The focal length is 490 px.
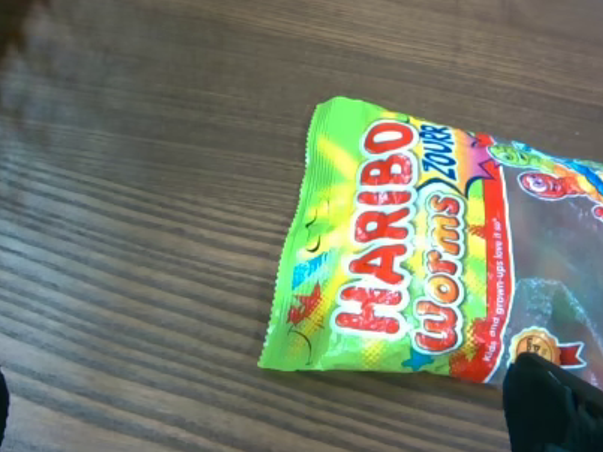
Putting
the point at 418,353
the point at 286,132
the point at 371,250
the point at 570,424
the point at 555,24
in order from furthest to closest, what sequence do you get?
the point at 555,24 → the point at 286,132 → the point at 371,250 → the point at 418,353 → the point at 570,424

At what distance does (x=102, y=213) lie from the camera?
0.213 m

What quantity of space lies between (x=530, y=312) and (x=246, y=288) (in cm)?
11.0

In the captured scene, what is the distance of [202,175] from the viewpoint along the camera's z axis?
0.753 ft

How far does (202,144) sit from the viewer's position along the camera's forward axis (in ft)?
0.779

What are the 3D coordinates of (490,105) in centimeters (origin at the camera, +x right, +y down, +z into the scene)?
(10.5, -6.8, 28.0)

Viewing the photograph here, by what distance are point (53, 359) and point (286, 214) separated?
116 mm

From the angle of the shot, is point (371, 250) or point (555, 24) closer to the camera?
point (371, 250)

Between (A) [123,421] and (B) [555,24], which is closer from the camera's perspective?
(A) [123,421]

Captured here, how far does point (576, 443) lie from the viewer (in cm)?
7.8

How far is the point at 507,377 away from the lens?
97 millimetres

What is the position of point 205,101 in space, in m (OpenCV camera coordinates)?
(-0.051, -0.065, 0.249)

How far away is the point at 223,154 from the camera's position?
237 mm

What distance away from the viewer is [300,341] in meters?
0.190

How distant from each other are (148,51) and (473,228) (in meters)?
0.190

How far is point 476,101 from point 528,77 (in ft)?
0.140

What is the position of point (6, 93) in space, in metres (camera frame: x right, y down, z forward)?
(-0.150, -0.067, 0.232)

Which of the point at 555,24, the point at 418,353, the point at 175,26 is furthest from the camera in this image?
the point at 555,24

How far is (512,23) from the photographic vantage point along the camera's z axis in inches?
12.44

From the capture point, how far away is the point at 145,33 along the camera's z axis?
0.264 meters

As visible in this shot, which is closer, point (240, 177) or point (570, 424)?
point (570, 424)

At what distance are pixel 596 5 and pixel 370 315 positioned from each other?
11.58 inches

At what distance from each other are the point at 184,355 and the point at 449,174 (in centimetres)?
13.3
